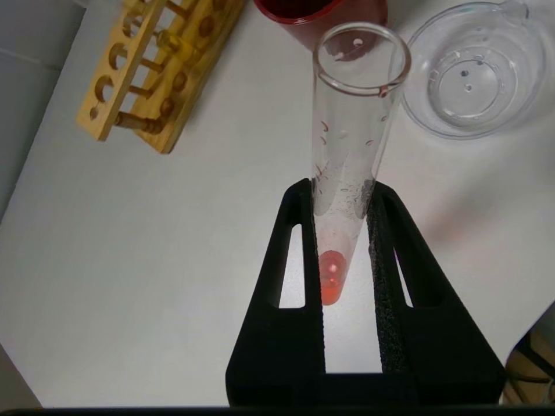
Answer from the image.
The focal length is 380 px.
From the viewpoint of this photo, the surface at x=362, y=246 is 0.309 m away.
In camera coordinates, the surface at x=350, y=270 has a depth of 0.313 m.
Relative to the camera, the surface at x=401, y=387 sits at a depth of 0.060 m.
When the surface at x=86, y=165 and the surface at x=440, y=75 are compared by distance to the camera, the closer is the surface at x=440, y=75.
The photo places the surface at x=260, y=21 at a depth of 0.355 m.
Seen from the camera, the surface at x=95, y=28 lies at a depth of 0.472 m.
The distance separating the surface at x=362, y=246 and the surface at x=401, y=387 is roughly 0.255 m.
